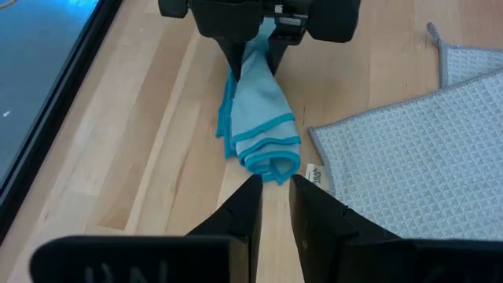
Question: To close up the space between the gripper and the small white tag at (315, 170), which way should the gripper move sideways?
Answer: Right.

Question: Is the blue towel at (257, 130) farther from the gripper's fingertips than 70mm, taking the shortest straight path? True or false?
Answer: True.

